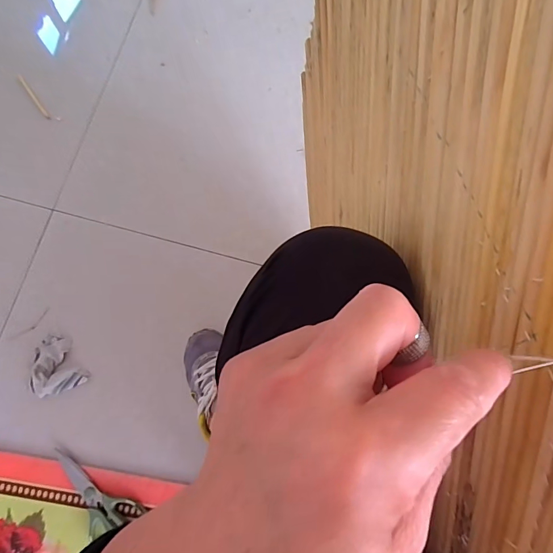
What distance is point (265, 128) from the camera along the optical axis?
0.791 metres

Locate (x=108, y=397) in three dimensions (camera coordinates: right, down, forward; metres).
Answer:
(-0.321, 0.231, 0.724)

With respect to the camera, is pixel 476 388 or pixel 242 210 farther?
pixel 242 210

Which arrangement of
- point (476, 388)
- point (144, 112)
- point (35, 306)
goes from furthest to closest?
1. point (144, 112)
2. point (35, 306)
3. point (476, 388)

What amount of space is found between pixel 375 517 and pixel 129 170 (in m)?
0.811

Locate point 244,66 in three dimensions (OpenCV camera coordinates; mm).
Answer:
(-69, -458, 825)

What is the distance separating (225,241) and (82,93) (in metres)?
0.456

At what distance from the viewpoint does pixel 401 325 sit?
125 mm

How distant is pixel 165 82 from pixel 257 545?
89.5 cm

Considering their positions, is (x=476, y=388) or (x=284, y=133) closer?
(x=476, y=388)

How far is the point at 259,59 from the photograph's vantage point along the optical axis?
827 millimetres

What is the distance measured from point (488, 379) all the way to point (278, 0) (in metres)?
0.979

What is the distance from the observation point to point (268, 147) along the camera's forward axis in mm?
781

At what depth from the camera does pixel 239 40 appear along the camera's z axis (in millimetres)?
838

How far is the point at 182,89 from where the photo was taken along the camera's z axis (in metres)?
0.812

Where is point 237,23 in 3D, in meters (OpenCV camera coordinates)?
(-0.088, -0.565, 0.846)

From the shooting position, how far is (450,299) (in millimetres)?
231

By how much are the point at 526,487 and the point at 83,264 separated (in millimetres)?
760

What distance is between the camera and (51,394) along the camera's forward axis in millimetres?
685

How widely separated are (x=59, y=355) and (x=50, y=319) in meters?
0.075

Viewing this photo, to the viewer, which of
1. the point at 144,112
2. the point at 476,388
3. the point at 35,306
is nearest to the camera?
the point at 476,388

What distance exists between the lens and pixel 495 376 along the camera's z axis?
122 millimetres

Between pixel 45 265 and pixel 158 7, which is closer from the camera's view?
pixel 45 265
